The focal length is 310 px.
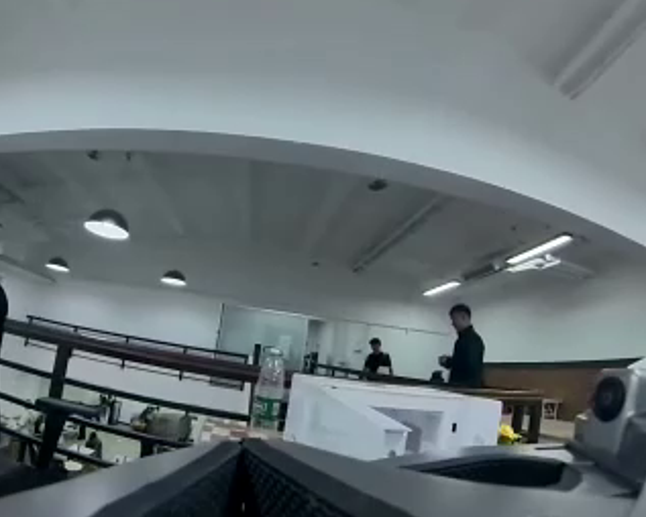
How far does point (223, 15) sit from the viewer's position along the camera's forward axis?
5.661 feet

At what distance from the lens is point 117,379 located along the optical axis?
4498 millimetres

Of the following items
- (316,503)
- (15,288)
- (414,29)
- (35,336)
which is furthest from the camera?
(15,288)

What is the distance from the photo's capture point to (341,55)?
1.822 meters

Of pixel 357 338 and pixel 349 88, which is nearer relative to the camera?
pixel 349 88

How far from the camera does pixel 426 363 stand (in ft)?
16.998

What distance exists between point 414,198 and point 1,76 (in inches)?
169.97

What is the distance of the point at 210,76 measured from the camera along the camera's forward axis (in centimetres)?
161.6

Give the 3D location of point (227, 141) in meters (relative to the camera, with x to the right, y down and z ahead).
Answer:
(-0.492, -0.649, 1.575)

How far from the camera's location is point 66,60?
146.7 cm

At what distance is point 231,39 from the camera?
170.4 cm

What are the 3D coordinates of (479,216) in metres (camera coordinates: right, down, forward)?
(2.022, -0.542, 4.001)

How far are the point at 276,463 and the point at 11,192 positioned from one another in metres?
5.269

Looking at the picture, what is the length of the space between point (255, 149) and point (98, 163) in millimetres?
2641

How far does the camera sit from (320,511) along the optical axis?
0.225 ft

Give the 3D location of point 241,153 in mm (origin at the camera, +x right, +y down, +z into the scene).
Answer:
(-437, -604, 1669)

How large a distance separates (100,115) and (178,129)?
51.8 cm

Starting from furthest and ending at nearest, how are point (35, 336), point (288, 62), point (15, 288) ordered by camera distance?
1. point (15, 288)
2. point (288, 62)
3. point (35, 336)

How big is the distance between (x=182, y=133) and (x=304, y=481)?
175.9 cm

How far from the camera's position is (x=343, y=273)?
5.225m

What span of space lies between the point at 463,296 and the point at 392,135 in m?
4.542

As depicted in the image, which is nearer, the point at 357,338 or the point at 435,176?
the point at 435,176
